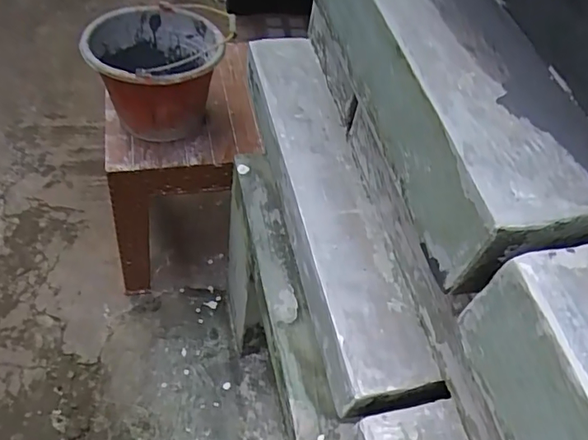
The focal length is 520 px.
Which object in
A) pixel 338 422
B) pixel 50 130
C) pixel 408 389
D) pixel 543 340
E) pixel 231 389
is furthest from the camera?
pixel 50 130

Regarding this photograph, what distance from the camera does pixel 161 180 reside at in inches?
43.93

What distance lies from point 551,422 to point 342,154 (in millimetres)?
463

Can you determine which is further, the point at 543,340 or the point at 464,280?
the point at 464,280

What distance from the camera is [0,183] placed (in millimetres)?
1539

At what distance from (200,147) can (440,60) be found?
857mm

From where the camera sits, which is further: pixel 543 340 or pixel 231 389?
pixel 231 389

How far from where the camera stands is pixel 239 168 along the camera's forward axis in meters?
0.965

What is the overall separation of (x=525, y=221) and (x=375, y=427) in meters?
0.283

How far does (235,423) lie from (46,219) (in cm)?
79.1

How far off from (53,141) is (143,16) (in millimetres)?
744

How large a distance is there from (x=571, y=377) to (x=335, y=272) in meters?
0.347

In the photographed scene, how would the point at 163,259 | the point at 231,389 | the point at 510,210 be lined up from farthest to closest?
the point at 163,259 > the point at 231,389 > the point at 510,210

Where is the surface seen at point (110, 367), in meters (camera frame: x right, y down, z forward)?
(-0.444, 0.357, 1.264)

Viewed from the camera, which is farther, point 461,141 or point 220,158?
point 220,158

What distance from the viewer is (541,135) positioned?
289mm

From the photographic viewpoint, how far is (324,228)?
0.583 meters

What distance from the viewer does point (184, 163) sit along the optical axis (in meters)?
1.087

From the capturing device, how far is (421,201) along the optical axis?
0.316 meters

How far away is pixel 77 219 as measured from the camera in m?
1.513

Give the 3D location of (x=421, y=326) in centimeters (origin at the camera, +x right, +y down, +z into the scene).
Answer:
(12.8, 10.7, 52.7)

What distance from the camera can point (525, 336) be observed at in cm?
23.4

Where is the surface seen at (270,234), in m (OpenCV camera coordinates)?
(-0.040, 0.025, 0.896)
